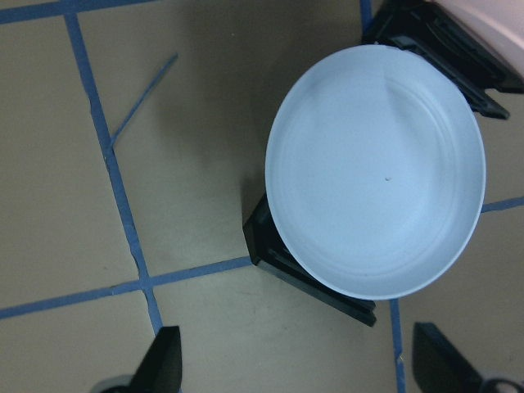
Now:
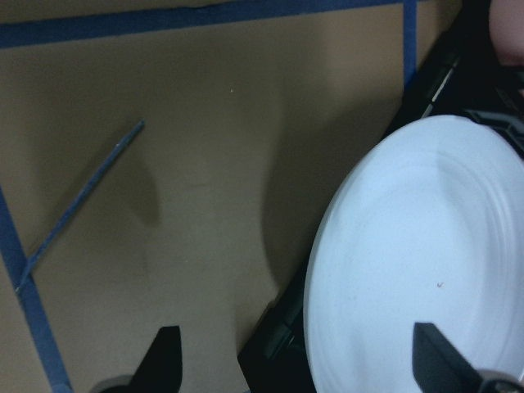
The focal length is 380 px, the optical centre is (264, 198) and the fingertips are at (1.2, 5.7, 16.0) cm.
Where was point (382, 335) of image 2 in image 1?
[337, 208]
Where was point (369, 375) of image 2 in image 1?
[326, 233]
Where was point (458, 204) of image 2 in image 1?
[407, 119]
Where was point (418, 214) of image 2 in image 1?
[369, 124]
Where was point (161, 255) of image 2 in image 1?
[190, 145]
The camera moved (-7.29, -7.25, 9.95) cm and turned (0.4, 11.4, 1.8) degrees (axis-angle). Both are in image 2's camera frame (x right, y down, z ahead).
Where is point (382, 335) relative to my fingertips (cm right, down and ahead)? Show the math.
Match in image 1: (337, 208)
Lens distortion: small
Without the rotation = (337, 208) rotated by (-0.4, -11.4, -1.8) degrees = (261, 209)
Shift in y = 209 - 335 = -126 px
Pixels from centre = 209 - 198 = 11 px
Depth = (focal length × move down - pixels from centre × move ahead) / shift = (380 × (-7.25) - 11 × 9.95) / (-126) = (-2755 - 109.45) / (-126) = -2864.45 / (-126) = 22.7 cm
Right of the camera = (x - centre x) × depth / focal length = (382 - 264) × 22.7 / 380 = 7.0 cm
Down from the camera = (y - centre y) × depth / focal length = (335 - 198) × 22.7 / 380 = 8.2 cm
From the fingertips = (right, down, depth) - fingertips = (7.0, 8.2, 22.7) - (1.2, 5.7, 16.0) = (5.8, 2.5, 6.7) cm
Is that point where the fingertips would close? no
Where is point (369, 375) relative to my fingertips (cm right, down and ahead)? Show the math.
Match in image 1: (326, 233)
Lens distortion: small
Without the rotation = (326, 233) rotated by (-0.4, -11.4, -1.8) degrees = (251, 234)
Shift in y = 234 - 375 = -141 px
Pixels from centre = 234 - 198 = 36 px
Depth = (focal length × move down - pixels from centre × move ahead) / shift = (380 × (-7.25) - 36 × 9.95) / (-141) = (-2755 - 358.2) / (-141) = -3113.2 / (-141) = 22.1 cm
Right of the camera = (x - centre x) × depth / focal length = (369 - 264) × 22.1 / 380 = 6.1 cm
Down from the camera = (y - centre y) × depth / focal length = (375 - 198) × 22.1 / 380 = 10.3 cm
From the fingertips = (right, down, depth) - fingertips = (6.1, 10.3, 22.1) - (1.2, 5.7, 16.0) = (4.9, 4.6, 6.1) cm
Is that point where the fingertips would close? no
